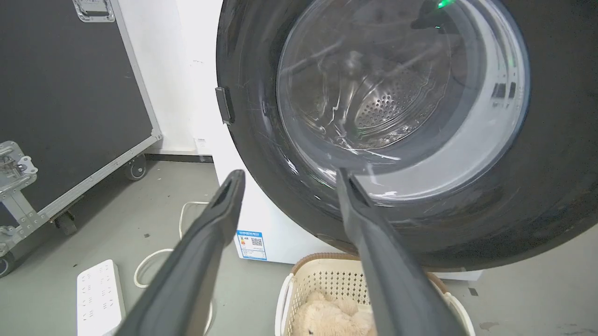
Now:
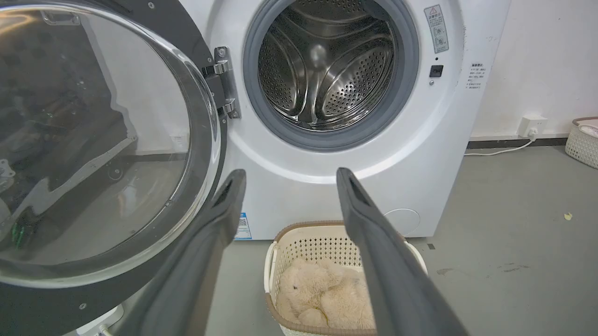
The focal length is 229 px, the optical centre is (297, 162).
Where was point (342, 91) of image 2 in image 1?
[378, 102]
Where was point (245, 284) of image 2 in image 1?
[255, 312]
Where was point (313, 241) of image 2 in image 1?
[335, 274]
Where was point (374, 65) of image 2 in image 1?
[418, 75]
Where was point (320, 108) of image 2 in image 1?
[352, 120]
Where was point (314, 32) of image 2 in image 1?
[353, 37]
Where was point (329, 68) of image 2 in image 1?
[365, 76]
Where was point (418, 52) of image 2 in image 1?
[483, 66]
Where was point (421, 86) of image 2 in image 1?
[481, 105]
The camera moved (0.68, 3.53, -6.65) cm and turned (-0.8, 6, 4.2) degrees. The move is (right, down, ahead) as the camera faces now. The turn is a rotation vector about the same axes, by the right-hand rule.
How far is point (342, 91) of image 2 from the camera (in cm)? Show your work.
Match in image 1: (378, 102)
Lens distortion: small
Corrected for the turn = (378, 102) rotated by (0.8, -6, -4.2) degrees = (348, 96)
Disparity in x = 348 - 342 = 6 px, too small to triangulate
Estimated depth ≈ 81.1 cm
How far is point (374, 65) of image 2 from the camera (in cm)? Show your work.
Match in image 1: (418, 75)
Lens distortion: small
Corrected for the turn = (418, 75) rotated by (0.8, -6, -4.2) degrees = (383, 68)
Disparity in x = 383 - 374 = 9 px, too small to triangulate
Estimated depth ≈ 75.7 cm
